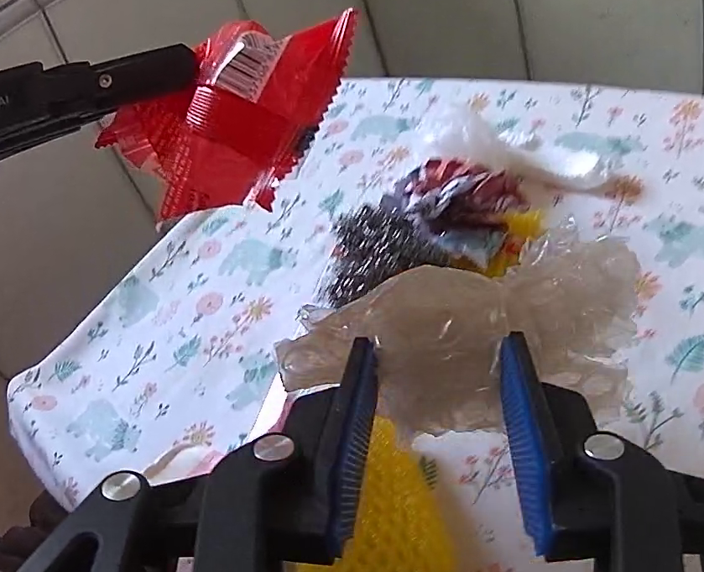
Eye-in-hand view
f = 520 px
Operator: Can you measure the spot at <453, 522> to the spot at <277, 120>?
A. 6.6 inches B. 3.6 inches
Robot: A.
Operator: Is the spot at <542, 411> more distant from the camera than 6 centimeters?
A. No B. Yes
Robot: B.
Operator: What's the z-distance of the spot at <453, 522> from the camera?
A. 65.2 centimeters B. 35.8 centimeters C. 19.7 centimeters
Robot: C.
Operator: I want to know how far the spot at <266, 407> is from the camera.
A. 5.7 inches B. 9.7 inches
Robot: B.
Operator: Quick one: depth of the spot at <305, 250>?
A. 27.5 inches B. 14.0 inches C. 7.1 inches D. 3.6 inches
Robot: B.
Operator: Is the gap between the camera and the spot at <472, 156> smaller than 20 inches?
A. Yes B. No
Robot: A.
